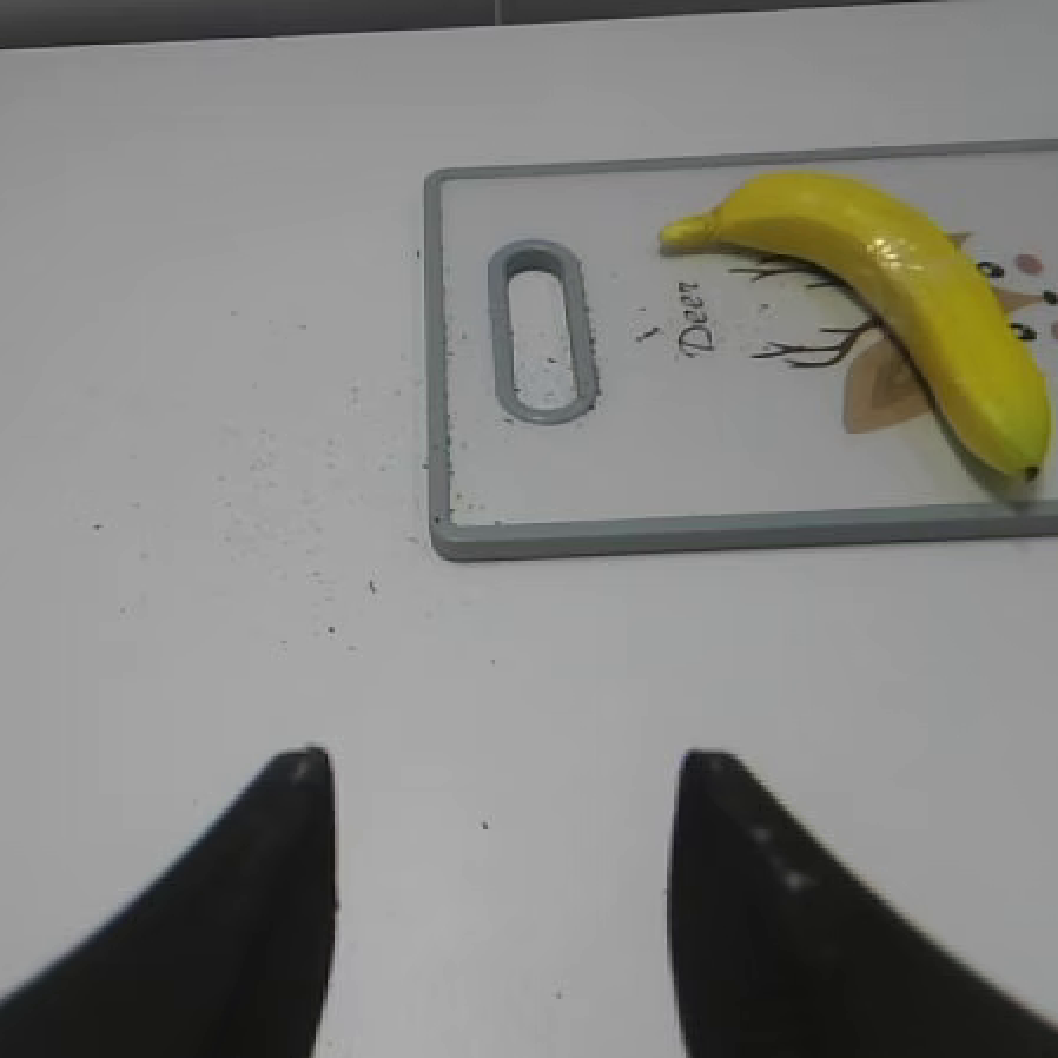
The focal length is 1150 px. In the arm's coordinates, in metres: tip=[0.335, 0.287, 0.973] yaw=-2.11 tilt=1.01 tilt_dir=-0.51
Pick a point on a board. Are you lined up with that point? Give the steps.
Board: at (785, 484)
Going straight down, the gripper lands: below the image
Offset right in the image ~ 0.096 m
Offset up in the image ~ 0.219 m
Image right, in the arm's axes = (cos(yaw), sin(yaw)) = (cos(-2.11), sin(-2.11)) = (-0.513, -0.858)
Image up, in the arm's axes = (-sin(yaw), cos(yaw)) = (0.858, -0.513)
Move = offset right * image right + offset up * image up = 0.096 * (-0.513, -0.858) + 0.219 * (0.858, -0.513) = (0.139, -0.195) m
New position = tip + move = (0.335, 0.287) + (0.139, -0.195) = (0.474, 0.092) m
Distance to move = sqrt(0.139**2 + (-0.195)**2) = 0.239 m
Lined up (within 0.02 m)? 0.239 >= 0.02, so no
